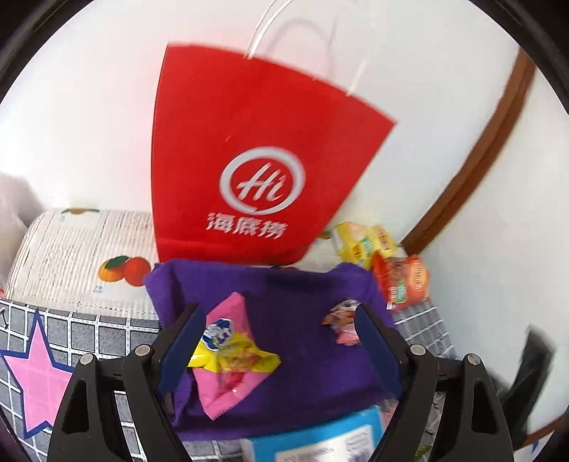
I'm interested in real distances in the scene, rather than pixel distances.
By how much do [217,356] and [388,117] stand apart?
283mm

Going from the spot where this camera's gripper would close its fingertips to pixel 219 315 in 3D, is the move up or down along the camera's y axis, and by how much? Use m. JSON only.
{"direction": "down", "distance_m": 0.036}

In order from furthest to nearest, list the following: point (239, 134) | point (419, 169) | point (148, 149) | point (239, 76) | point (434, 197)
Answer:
point (434, 197), point (419, 169), point (148, 149), point (239, 134), point (239, 76)

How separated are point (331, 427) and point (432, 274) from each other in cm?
61.4

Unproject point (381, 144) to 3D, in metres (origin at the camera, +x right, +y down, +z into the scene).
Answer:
(0.108, -0.108, 0.197)

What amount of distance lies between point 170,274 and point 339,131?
240 mm

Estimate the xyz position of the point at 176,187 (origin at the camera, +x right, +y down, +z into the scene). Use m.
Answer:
(-0.102, -0.057, 0.191)

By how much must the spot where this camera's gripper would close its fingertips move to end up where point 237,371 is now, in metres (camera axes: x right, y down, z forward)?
(-0.042, 0.091, 0.058)

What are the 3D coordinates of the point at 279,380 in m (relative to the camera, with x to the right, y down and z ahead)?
(-0.001, 0.160, 0.224)

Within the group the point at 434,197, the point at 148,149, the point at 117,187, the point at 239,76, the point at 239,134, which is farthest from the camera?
the point at 434,197

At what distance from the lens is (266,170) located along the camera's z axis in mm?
198

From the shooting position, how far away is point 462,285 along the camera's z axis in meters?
0.471

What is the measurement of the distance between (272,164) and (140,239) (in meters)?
0.237

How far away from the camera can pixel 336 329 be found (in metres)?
0.287

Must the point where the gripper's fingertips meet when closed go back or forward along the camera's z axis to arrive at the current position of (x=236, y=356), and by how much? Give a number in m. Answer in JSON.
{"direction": "forward", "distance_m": 0.052}

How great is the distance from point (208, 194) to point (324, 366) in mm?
256

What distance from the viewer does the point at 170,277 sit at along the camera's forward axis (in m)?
0.234

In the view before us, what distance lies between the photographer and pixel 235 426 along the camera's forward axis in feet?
0.516

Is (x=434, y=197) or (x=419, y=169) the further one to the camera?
(x=434, y=197)

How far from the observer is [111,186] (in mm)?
264

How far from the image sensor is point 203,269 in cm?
26.1

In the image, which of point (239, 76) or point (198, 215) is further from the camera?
point (198, 215)

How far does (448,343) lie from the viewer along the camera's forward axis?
1.211ft

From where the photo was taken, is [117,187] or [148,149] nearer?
[148,149]

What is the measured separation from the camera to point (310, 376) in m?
0.242

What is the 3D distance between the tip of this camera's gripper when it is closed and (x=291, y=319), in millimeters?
172

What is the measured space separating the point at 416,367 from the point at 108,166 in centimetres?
39.1
